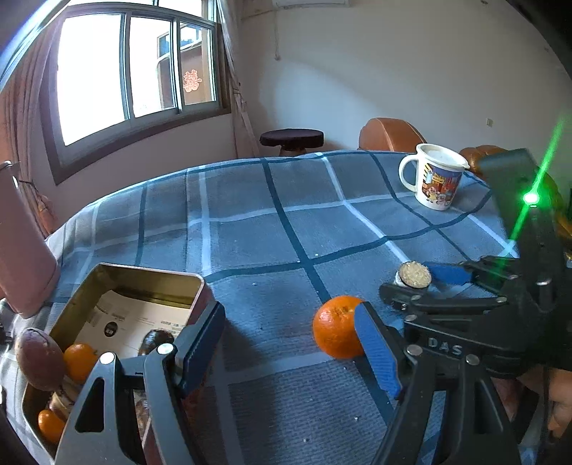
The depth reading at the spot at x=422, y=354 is 6.9 centimeters.
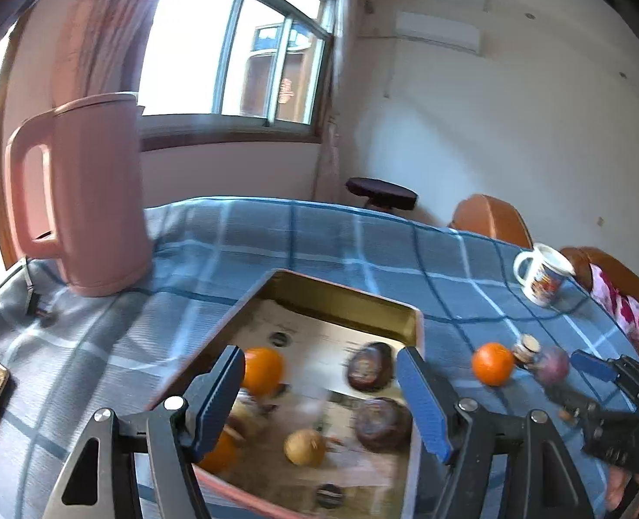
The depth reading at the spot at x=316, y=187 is 251.6 centimeters.
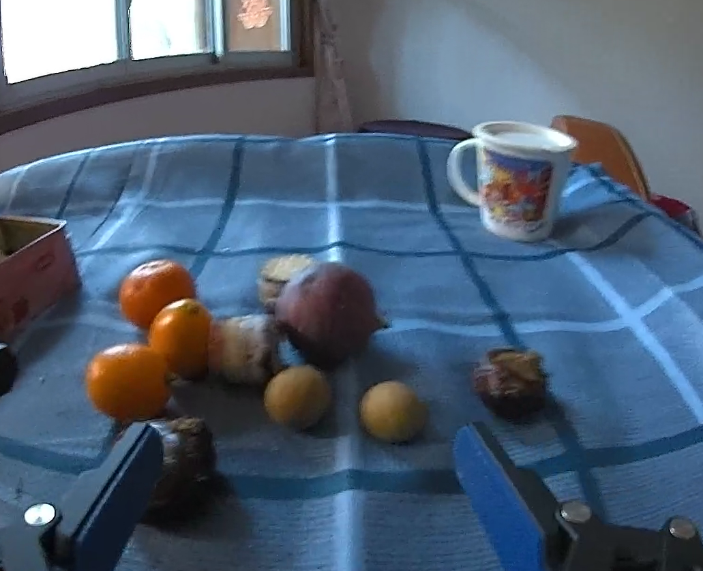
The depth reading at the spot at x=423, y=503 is 14.1 centimeters.
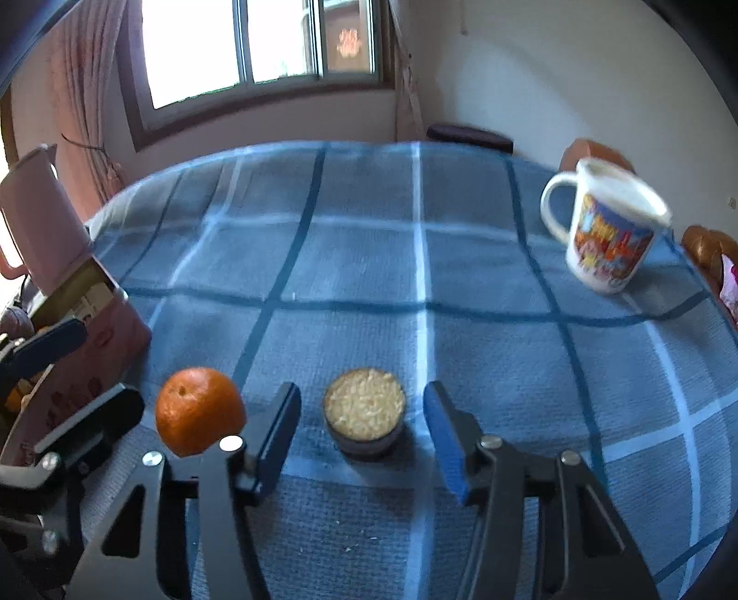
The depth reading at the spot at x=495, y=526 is 4.3 centimeters.
